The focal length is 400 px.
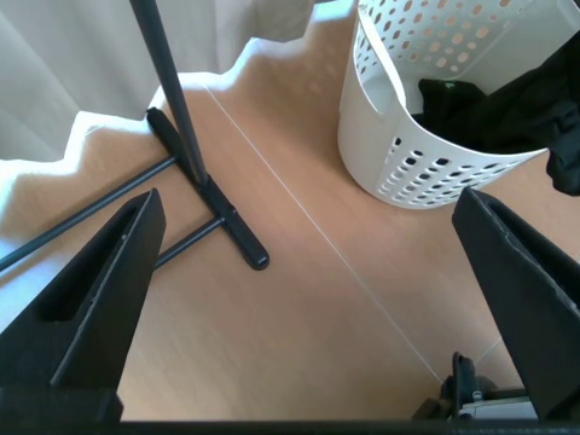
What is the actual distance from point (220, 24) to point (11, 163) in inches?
20.39

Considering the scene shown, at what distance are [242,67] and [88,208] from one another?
460 mm

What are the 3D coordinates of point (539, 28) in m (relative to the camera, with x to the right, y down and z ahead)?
(0.435, -0.330, 0.694)

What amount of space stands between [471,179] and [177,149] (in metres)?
0.548

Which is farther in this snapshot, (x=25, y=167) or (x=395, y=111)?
(x=25, y=167)

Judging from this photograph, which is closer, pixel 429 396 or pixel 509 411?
pixel 509 411

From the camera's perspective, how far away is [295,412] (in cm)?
69.7

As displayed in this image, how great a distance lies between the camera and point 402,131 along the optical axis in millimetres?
520

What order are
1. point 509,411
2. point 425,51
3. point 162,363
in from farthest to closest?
point 425,51 → point 162,363 → point 509,411

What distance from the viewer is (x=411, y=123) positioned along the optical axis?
19.38 inches

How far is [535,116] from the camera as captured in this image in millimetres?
551

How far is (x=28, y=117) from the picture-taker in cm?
64.9

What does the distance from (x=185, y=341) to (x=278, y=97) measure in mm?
555

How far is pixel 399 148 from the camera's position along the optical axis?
1.856 feet

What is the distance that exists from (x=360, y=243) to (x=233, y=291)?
0.885 ft

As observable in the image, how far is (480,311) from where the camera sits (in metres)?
0.778

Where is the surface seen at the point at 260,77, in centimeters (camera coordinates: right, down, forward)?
(-6.8, -32.1, 91.1)

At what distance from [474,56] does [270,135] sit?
44.8 centimetres

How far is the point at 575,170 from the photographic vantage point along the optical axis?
1.733 ft

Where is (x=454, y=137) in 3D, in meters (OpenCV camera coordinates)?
(0.317, -0.155, 0.765)

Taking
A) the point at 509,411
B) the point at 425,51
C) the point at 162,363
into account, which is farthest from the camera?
the point at 425,51

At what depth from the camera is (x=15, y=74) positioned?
0.602 metres

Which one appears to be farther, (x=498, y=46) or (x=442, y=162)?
(x=498, y=46)
